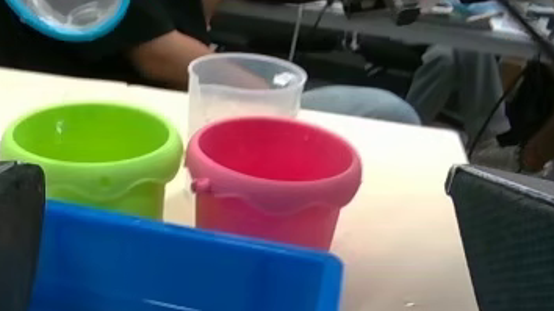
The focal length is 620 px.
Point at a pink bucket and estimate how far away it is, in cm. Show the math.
Pixel: (254, 196)
Edges: (186, 162), (354, 193)
Span in the image = √((354 - 186)² + (193 - 162)²) = 171 px
Actual span ≈ 10.3 cm
Depth = focal length × actual span / span in the image = 620 × 10.3 / 171 = 37.3 cm
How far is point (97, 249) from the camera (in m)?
0.336
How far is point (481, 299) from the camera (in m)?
0.091
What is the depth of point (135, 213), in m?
0.367
